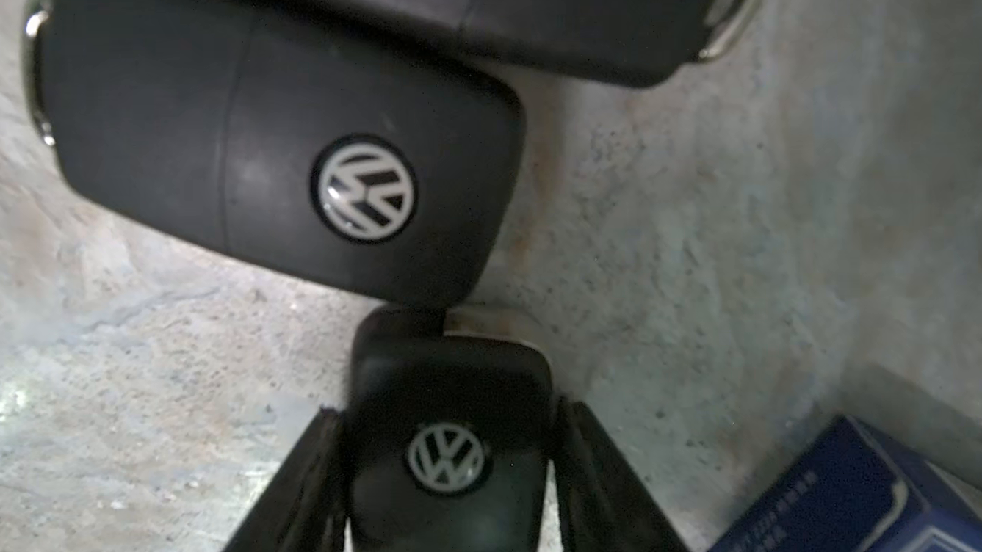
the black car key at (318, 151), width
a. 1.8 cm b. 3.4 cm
b
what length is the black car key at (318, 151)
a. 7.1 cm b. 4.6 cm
a
